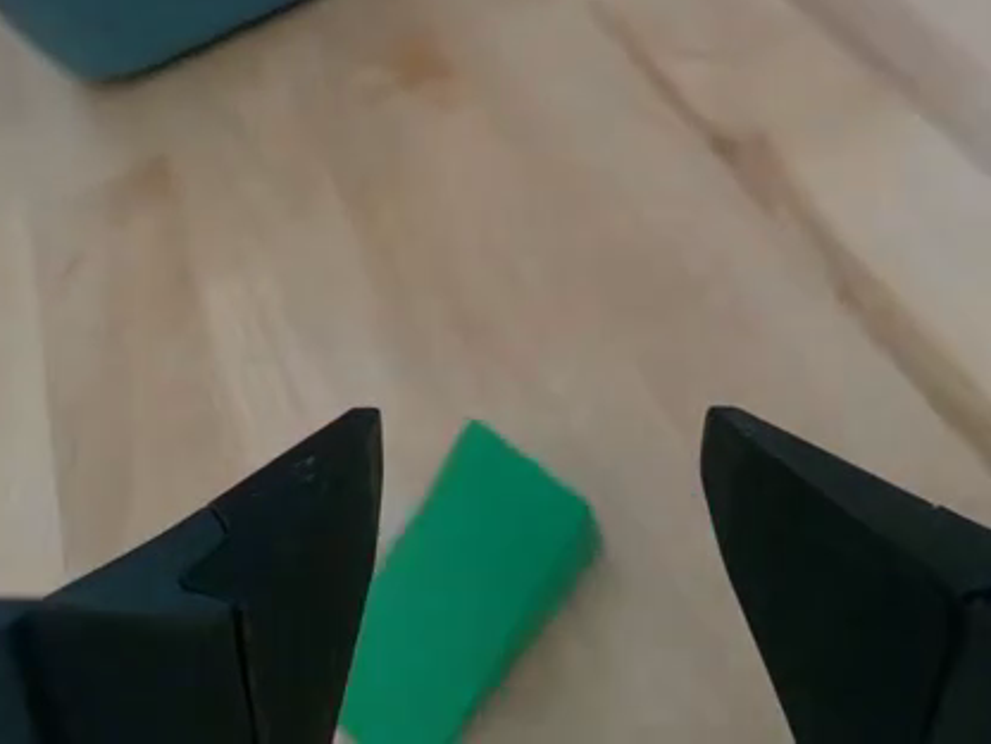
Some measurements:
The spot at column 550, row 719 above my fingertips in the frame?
No.
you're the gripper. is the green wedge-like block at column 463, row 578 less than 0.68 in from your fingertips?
No.
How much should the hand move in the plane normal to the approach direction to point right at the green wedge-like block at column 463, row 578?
Left by 0.4 in, then down by 1.4 in.
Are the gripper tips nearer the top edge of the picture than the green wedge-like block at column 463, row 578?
Yes.
